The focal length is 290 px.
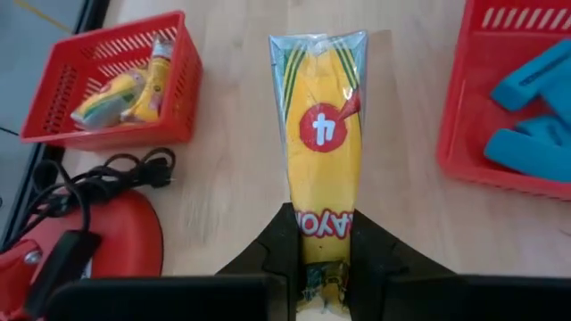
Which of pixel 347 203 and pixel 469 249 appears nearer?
pixel 347 203

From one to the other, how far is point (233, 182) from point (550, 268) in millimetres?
220

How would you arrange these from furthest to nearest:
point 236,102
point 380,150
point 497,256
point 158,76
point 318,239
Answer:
point 236,102, point 158,76, point 380,150, point 497,256, point 318,239

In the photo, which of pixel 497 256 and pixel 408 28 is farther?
pixel 408 28

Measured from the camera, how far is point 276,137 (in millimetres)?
249

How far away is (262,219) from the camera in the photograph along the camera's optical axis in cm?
22.8

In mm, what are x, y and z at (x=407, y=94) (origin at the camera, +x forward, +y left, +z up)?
(229, -95, 55)

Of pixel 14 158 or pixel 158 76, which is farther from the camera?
pixel 14 158

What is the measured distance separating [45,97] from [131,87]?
0.088 metres

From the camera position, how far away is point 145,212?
246 mm

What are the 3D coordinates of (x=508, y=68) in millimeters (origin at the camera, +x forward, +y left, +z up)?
(211, -163, 71)

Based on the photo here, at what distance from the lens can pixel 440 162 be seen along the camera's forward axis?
15.1 centimetres

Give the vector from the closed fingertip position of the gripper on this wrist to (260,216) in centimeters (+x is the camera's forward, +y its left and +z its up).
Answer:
(11.9, 3.1, -2.2)

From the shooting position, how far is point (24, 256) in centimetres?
19.7

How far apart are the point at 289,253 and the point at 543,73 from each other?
0.226 meters

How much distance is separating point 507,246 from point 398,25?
19.3 cm

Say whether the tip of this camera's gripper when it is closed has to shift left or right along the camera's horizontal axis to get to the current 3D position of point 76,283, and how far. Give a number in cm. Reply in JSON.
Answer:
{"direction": "left", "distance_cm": 3.7}

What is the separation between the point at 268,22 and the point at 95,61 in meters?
0.188

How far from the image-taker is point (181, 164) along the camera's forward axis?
0.267 m

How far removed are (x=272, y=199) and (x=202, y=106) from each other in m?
0.123

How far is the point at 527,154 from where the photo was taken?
6.83 inches

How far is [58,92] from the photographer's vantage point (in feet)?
0.930

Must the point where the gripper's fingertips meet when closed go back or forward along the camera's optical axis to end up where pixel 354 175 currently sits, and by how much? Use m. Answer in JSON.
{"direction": "back", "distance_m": 0.024}

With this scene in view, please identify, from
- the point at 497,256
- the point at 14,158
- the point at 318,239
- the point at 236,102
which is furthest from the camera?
the point at 14,158

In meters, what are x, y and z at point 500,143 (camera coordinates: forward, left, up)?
(0.184, -0.137, 0.014)

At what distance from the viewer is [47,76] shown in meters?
0.276

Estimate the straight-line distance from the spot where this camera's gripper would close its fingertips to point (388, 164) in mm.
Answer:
125
